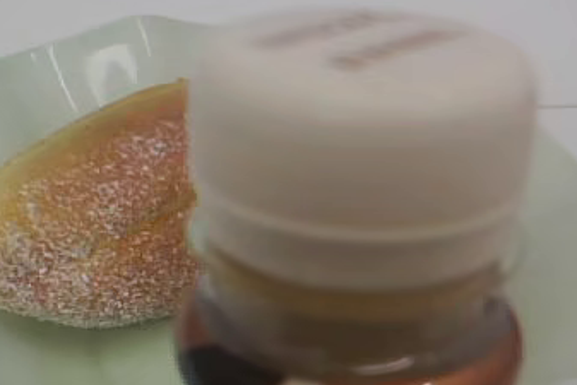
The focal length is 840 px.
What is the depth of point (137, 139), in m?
0.238
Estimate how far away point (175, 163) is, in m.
0.236
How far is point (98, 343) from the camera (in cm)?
25.9
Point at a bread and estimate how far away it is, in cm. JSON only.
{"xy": [69, 236], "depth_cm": 23.2}
